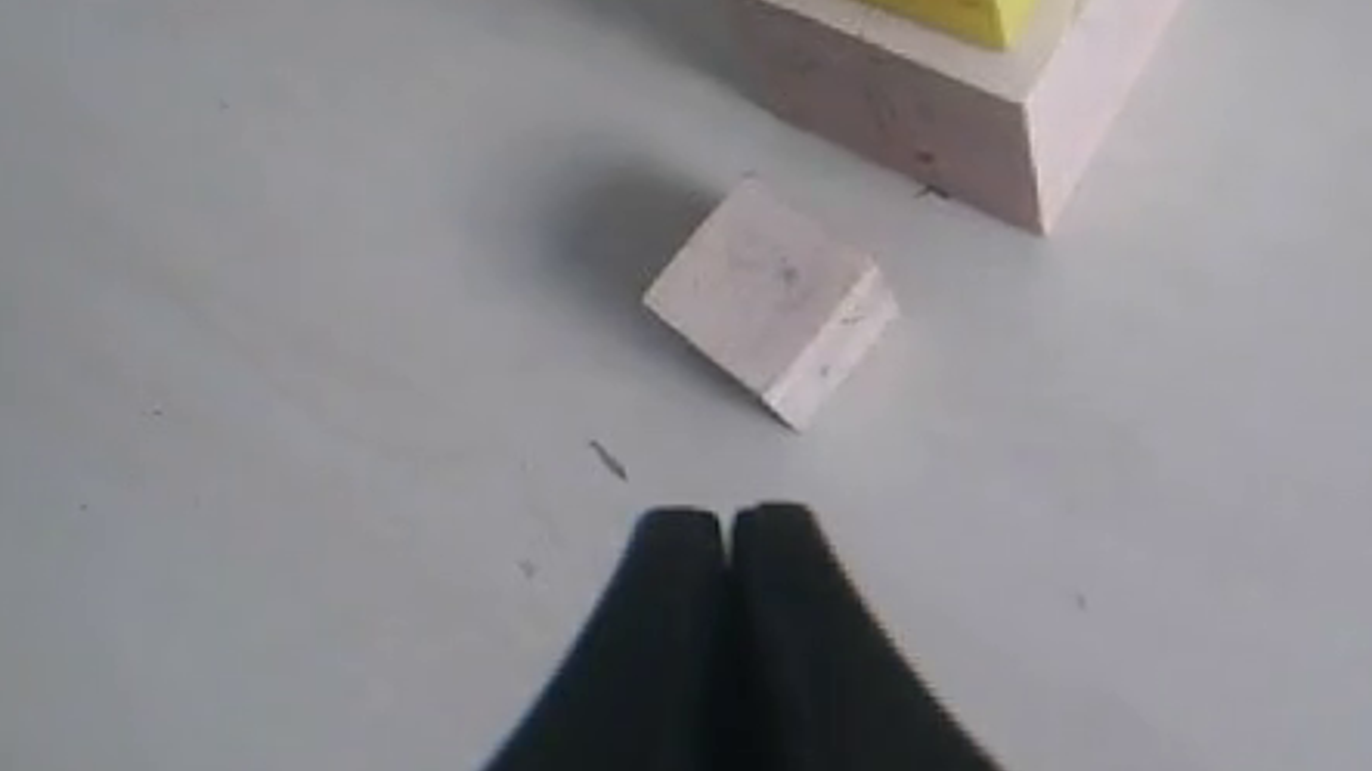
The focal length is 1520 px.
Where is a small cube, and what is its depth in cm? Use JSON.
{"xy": [785, 304], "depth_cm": 34.1}
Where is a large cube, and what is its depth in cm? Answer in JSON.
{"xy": [998, 131], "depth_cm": 32.1}
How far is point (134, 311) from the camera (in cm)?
43.6
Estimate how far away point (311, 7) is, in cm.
46.0
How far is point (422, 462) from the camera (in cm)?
39.4
